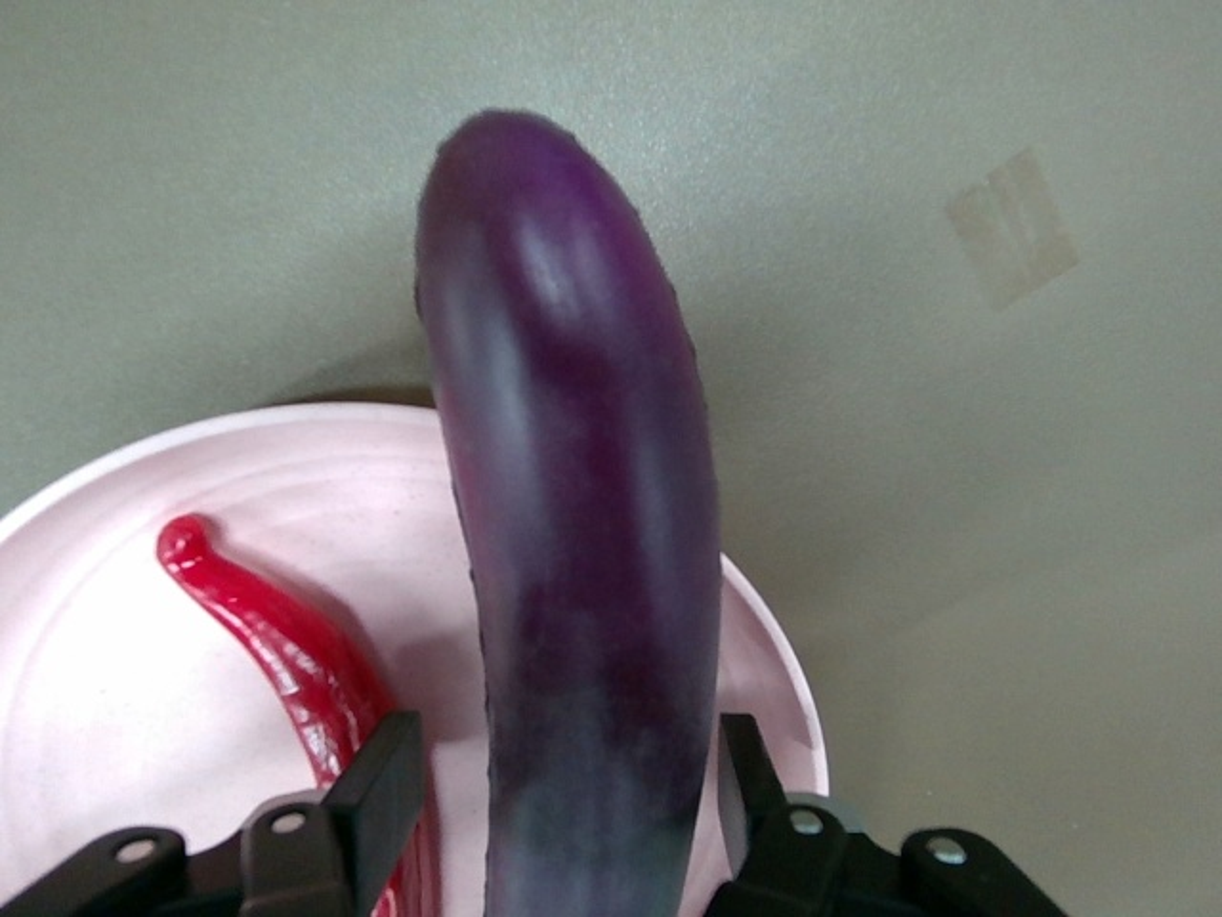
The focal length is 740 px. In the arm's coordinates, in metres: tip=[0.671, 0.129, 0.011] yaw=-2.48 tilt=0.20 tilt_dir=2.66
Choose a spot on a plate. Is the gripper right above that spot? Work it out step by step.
Plate: pixel (115, 574)
Spot straight below the gripper: (568, 691)
Error right in the image ≈ -0.098 m
Error up in the image ≈ 0.041 m
Image right, in the arm's axes = (cos(yaw), sin(yaw)) = (cos(-2.48), sin(-2.48)) = (-0.789, -0.614)
Image up, in the arm's axes = (-sin(yaw), cos(yaw)) = (0.614, -0.789)
Move = error right × image right + error up × image up = -0.098 × (-0.789, -0.614) + 0.041 × (0.614, -0.789) = (0.102, 0.028) m
New position = tip + move = (0.671, 0.129) + (0.102, 0.028) = (0.773, 0.157) m
Distance to move = √(0.102² + 0.028²) = 0.106 m
Lined up (within 0.02 m)? 0.106 ≥ 0.02, so no
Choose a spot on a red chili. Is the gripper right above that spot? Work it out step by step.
Red chili: pixel (279, 640)
Spot straight below the gripper: (568, 691)
Error right in the image ≈ -0.062 m
Error up in the image ≈ 0.026 m
Image right, in the arm's axes = (cos(yaw), sin(yaw)) = (cos(-2.48), sin(-2.48)) = (-0.789, -0.614)
Image up, in the arm's axes = (-sin(yaw), cos(yaw)) = (0.614, -0.789)
Move = error right × image right + error up × image up = -0.062 × (-0.789, -0.614) + 0.026 × (0.614, -0.789) = (0.065, 0.018) m
New position = tip + move = (0.671, 0.129) + (0.065, 0.018) = (0.736, 0.147) m
Distance to move = √(0.065² + 0.018²) = 0.067 m
Lined up (within 0.02 m)? 0.067 ≥ 0.02, so no
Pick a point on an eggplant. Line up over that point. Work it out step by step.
Eggplant: pixel (573, 553)
Spot straight below the gripper: (568, 691)
Error right in the image ≈ 0.001 m
Error up in the image ≈ 0.066 m
Image right, in the arm's axes = (cos(yaw), sin(yaw)) = (cos(-2.48), sin(-2.48)) = (-0.789, -0.614)
Image up, in the arm's axes = (-sin(yaw), cos(yaw)) = (0.614, -0.789)
Move = error right × image right + error up × image up = 0.001 × (-0.789, -0.614) + 0.066 × (0.614, -0.789) = (0.040, -0.053) m
New position = tip + move = (0.671, 0.129) + (0.040, -0.053) = (0.711, 0.076) m
Distance to move = √(0.040² + (-0.053)²) = 0.066 m
Lined up before the move (within 0.02 m)? 0.066 ≥ 0.02, so no
